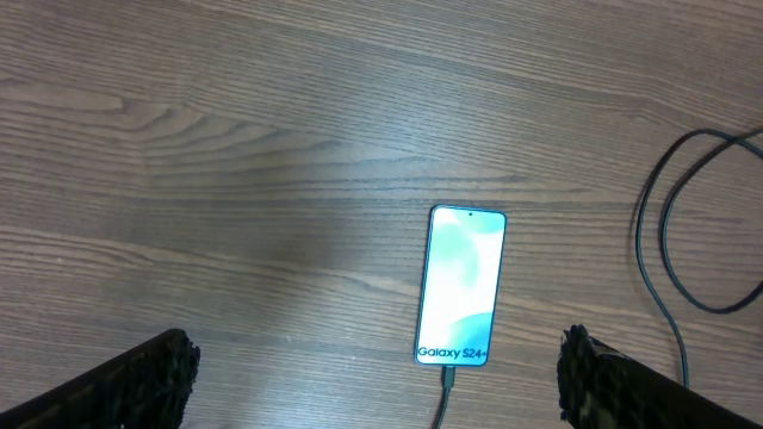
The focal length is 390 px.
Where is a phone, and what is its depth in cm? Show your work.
Pixel: (467, 230)
Opposite edges: (451, 365), (470, 209)
Span in the image = sqrt((470 - 451)^2 + (365 - 209)^2) = 157 px
Physical span ≈ 15.7 cm
Depth = focal length * physical span / span in the image = 390 * 15.7 / 157 = 39.0 cm
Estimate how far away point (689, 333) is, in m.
0.432
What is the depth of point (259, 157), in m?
0.348
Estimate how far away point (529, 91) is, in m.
0.377
